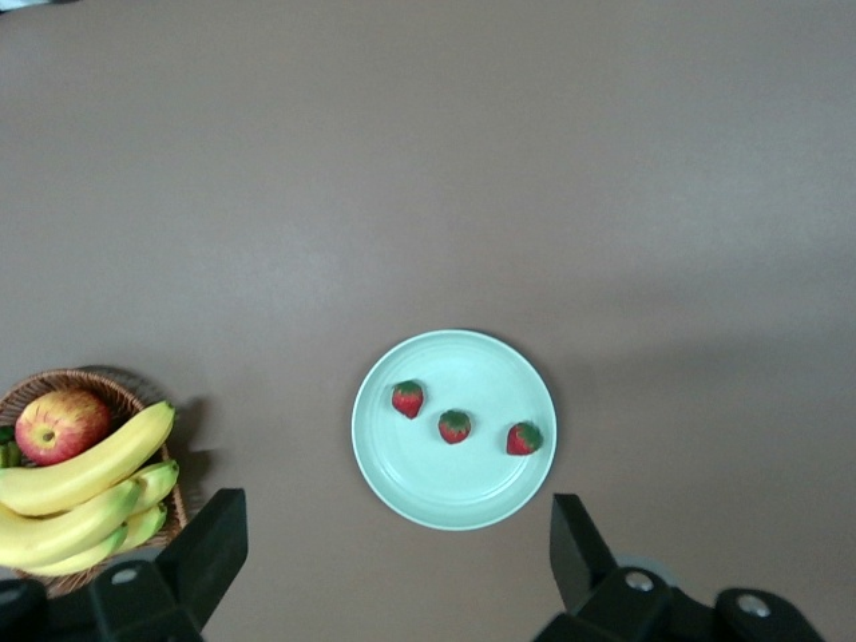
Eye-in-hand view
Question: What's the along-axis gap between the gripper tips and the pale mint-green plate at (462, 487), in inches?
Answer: 13.8 in

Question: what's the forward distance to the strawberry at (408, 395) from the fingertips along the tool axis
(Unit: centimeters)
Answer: 33.4 cm

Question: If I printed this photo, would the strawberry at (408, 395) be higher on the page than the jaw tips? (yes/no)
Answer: yes

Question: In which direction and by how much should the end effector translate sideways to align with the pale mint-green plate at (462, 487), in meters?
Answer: right by 0.040 m

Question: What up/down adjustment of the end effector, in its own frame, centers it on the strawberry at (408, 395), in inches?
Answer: down by 1.3 in

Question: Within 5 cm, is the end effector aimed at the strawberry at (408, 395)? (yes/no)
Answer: yes

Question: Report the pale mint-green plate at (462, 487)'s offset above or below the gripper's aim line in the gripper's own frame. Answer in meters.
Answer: down by 0.132 m

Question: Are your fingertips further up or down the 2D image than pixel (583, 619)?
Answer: up

